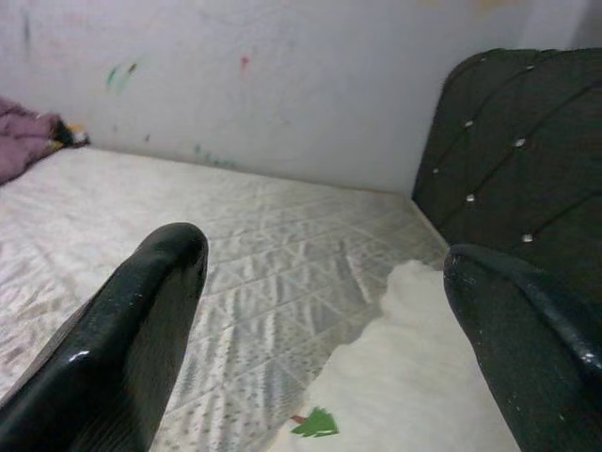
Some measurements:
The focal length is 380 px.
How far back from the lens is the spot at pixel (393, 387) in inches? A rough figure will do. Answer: 17
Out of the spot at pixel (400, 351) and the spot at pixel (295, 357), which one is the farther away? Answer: spot at pixel (295, 357)
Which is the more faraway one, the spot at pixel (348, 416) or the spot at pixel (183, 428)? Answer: spot at pixel (183, 428)
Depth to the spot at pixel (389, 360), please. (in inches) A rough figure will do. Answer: 18
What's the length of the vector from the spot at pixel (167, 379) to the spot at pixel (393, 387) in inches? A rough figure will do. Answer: 15
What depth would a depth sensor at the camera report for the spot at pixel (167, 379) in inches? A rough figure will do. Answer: 3
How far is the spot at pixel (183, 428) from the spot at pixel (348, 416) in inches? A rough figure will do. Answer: 9
